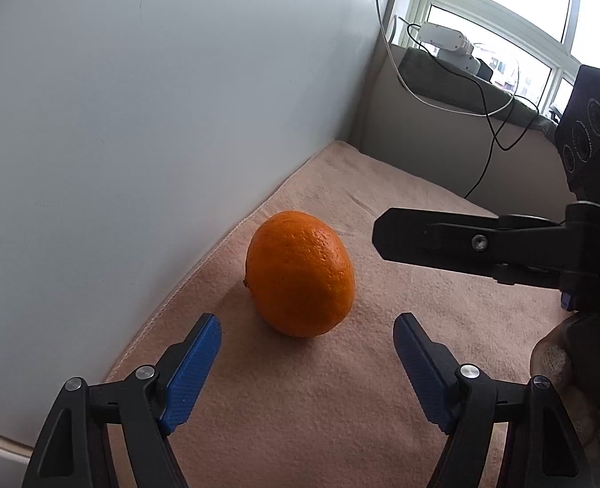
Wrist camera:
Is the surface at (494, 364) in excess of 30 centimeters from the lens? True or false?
False

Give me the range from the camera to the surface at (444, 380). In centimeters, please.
Depth: 6.3 centimeters.

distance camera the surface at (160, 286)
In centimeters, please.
14.8 centimeters, roughly.

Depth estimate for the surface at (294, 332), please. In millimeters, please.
145 millimeters, roughly.

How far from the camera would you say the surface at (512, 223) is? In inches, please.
Roughly 2.3 inches.

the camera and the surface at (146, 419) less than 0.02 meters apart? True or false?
False

